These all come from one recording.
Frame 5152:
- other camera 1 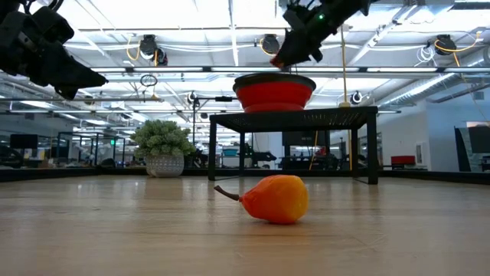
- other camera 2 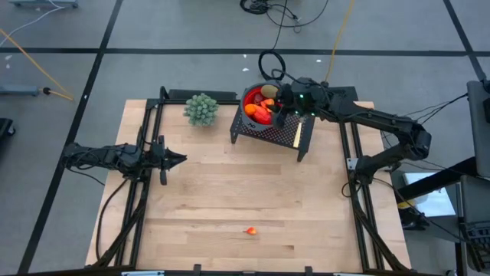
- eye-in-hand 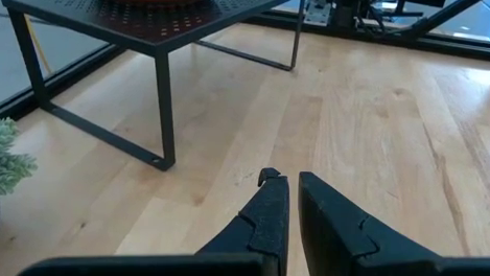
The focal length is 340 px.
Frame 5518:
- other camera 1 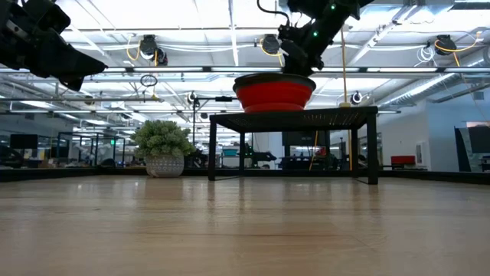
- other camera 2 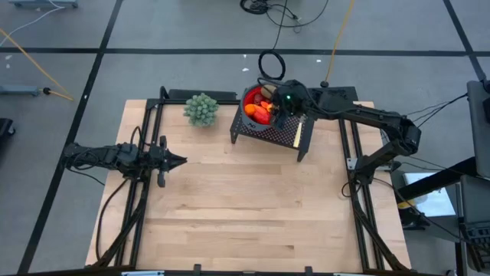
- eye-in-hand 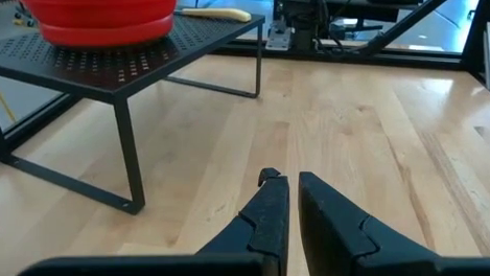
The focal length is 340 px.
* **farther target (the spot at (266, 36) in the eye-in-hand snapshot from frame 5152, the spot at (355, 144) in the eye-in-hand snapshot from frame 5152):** The spot at (266, 36) in the eye-in-hand snapshot from frame 5152.
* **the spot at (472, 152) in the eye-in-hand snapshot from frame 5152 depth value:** 40.7 centimeters.
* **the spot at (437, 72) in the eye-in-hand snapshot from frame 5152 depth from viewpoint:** 60.2 centimeters.
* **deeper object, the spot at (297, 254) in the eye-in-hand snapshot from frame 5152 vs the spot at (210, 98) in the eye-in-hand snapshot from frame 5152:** The spot at (210, 98) in the eye-in-hand snapshot from frame 5152.
